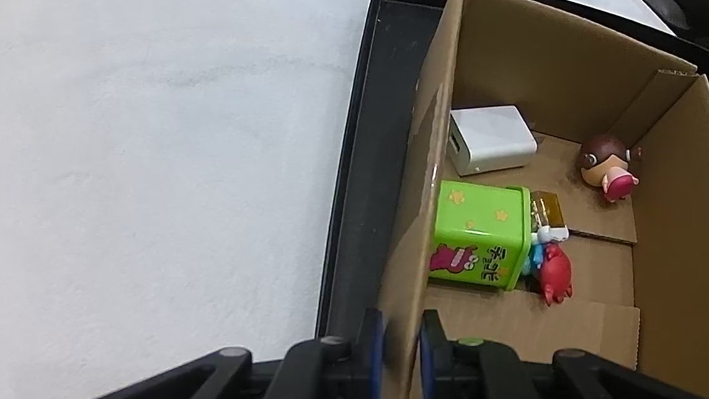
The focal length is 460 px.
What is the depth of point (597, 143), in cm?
25.7
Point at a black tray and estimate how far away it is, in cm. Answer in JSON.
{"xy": [359, 144], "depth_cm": 27.0}
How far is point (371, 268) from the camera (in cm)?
23.9
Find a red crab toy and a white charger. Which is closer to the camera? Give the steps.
Red crab toy: at (554, 273), depth ≈ 22.3 cm
White charger: at (492, 139), depth ≈ 25.0 cm
Comparison: 22.3 < 25.0
Answer: red crab toy
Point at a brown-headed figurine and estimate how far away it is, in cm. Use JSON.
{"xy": [610, 164], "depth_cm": 25.2}
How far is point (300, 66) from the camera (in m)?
0.30
